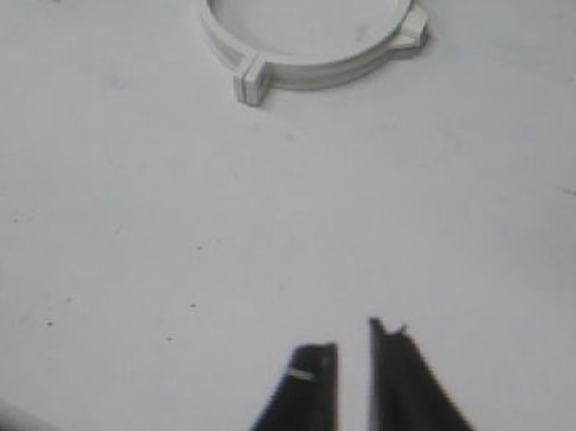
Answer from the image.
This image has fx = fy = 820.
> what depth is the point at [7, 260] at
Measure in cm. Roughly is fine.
roughly 40 cm
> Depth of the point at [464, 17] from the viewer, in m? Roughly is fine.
roughly 0.46 m
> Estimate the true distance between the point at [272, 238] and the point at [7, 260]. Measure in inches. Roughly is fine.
roughly 5 in
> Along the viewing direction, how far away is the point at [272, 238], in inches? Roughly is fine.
roughly 16 in
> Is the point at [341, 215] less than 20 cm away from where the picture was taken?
nope
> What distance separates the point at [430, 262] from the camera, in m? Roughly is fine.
roughly 0.38 m
